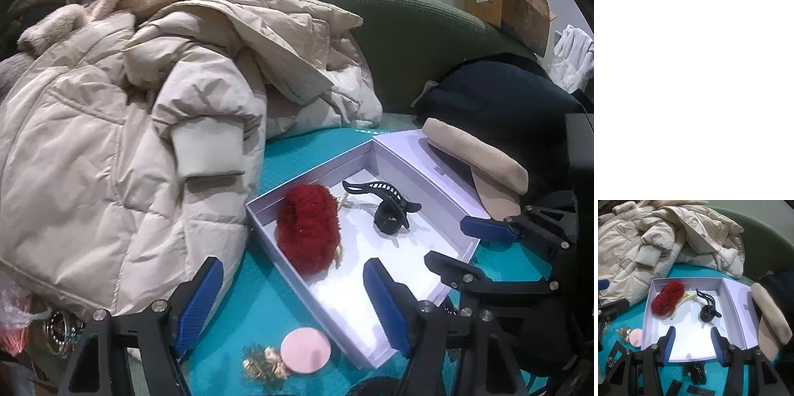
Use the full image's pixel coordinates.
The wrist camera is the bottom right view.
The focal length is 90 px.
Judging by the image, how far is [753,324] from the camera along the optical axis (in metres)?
0.21

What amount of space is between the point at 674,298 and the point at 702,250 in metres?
0.20

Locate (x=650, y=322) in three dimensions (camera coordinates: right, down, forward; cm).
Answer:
(-12.1, 6.3, 22.0)

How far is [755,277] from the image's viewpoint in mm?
426

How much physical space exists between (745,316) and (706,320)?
10.9 centimetres

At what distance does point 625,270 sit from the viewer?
22.5cm

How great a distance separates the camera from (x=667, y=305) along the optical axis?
222mm

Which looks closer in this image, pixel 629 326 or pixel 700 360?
pixel 700 360

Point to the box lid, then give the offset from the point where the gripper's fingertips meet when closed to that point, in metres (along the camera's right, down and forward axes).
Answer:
(738, 296), offset (0.134, -0.051, 0.134)

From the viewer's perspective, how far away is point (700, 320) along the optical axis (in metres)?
0.26

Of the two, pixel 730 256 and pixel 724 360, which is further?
pixel 730 256

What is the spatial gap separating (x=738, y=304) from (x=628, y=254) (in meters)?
0.38

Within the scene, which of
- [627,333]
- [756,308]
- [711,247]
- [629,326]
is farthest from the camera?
[711,247]

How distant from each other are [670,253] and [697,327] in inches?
9.25

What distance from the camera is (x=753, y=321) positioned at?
218mm

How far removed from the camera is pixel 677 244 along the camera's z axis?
0.27m

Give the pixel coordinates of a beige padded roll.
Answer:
(770, 314)

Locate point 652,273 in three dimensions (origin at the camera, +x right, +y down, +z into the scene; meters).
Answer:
(-0.130, -0.076, 0.249)

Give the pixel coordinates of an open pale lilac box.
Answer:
[687, 280]

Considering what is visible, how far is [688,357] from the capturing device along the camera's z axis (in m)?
0.19
